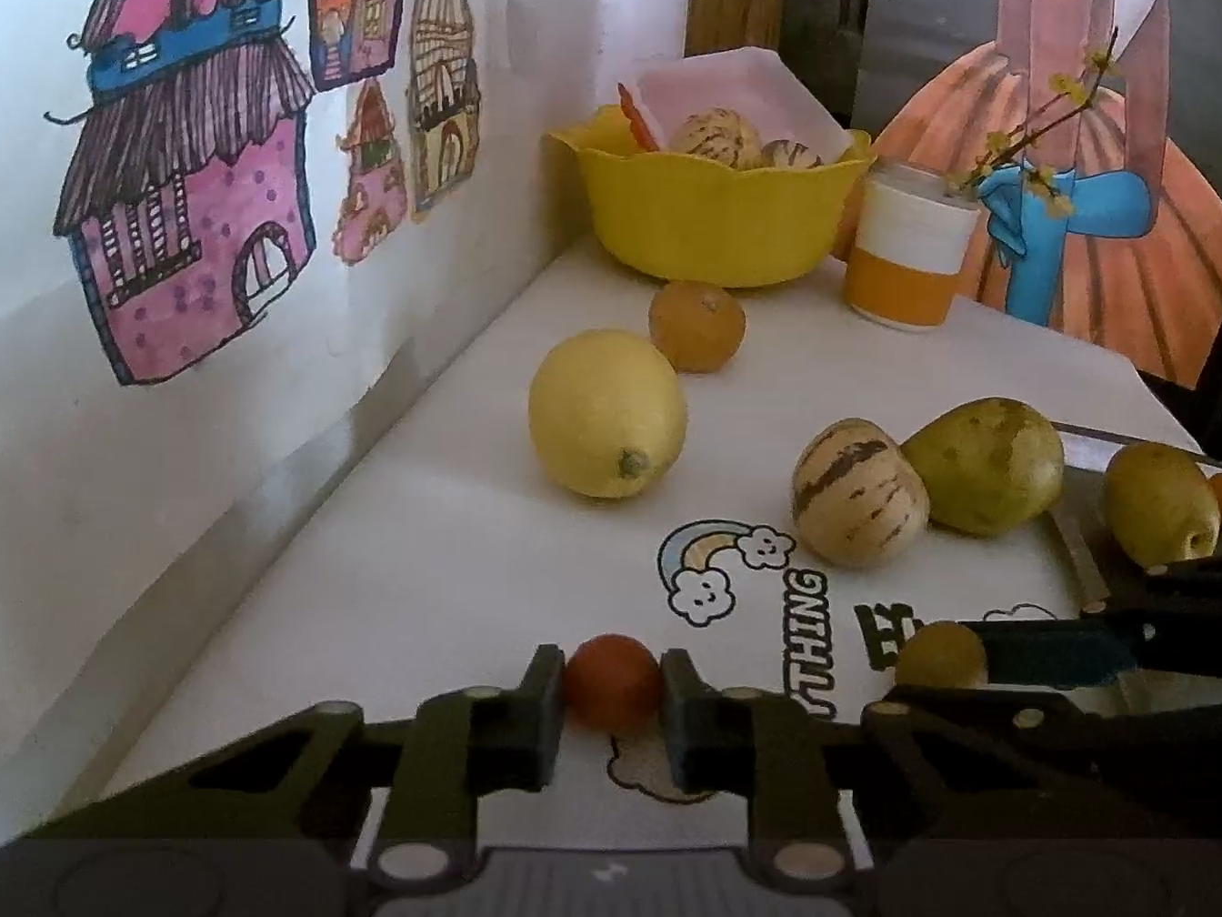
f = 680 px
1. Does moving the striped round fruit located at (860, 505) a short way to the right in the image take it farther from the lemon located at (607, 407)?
yes
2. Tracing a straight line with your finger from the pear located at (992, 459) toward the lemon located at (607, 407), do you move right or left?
left
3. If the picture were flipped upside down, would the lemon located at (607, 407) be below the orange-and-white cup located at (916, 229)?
no
